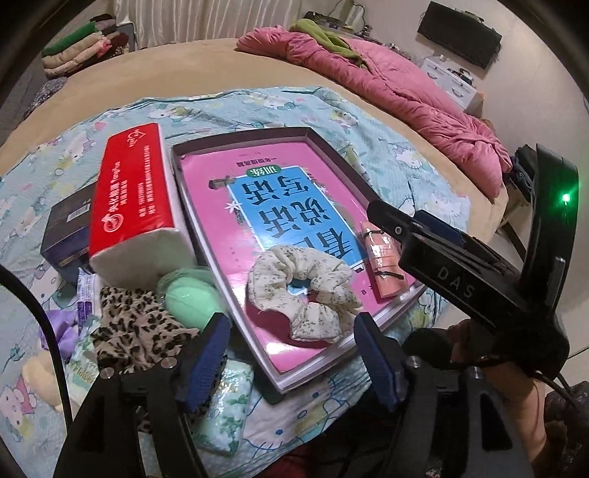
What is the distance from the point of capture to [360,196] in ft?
1.03

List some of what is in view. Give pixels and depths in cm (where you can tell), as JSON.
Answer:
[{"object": "purple scrunchie", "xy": [59, 326]}, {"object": "green puff", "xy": [191, 296], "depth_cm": 14.1}, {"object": "cream floral scrunchie", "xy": [301, 291]}, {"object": "leopard-print cloth", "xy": [136, 330], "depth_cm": 11.3}, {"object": "wrapped peach packet", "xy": [385, 263], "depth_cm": 24.0}, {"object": "shallow tray", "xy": [335, 155], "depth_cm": 33.0}]

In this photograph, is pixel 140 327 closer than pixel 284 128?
Yes

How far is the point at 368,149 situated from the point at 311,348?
380 millimetres

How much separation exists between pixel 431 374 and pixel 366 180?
0.987 ft

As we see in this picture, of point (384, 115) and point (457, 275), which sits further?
point (384, 115)

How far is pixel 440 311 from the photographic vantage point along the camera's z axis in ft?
0.87

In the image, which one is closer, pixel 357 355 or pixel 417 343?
pixel 357 355

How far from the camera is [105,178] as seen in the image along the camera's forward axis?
0.474 ft

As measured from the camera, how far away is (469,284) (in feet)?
0.27

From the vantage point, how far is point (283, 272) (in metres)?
0.20

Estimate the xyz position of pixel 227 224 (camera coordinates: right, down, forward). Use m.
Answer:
(-0.072, -0.017, 0.238)

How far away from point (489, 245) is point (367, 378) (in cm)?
46.1

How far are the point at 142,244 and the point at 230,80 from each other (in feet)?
1.98

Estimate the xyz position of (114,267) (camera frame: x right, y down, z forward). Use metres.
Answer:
(-0.126, 0.017, 0.122)

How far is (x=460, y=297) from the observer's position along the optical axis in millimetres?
85

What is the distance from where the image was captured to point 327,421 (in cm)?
16.9

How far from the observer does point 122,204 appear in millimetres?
132
